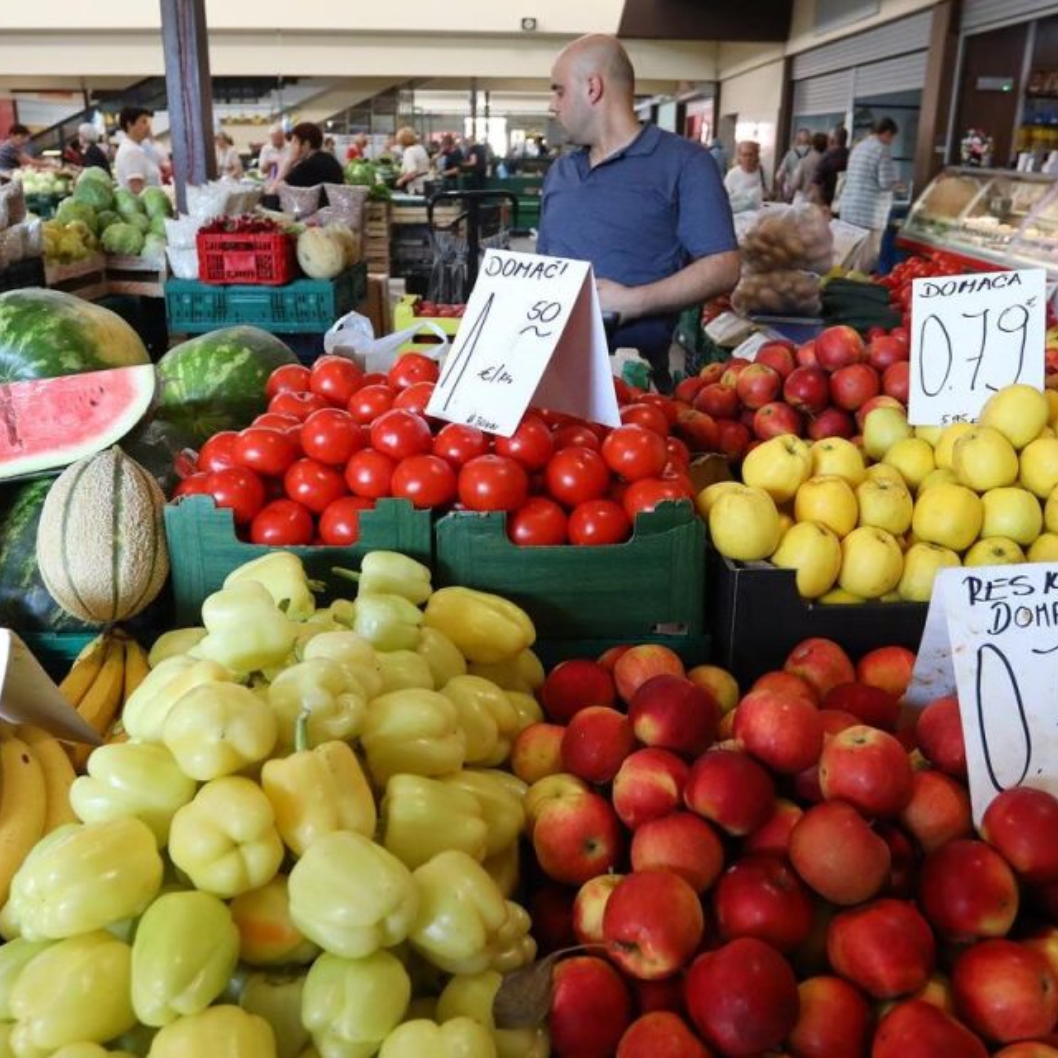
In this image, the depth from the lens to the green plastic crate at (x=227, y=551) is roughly 125 centimeters.
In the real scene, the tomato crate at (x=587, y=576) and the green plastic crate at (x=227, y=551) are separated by 37 centimeters, point to point.
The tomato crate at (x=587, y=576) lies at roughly 126 centimeters from the camera.
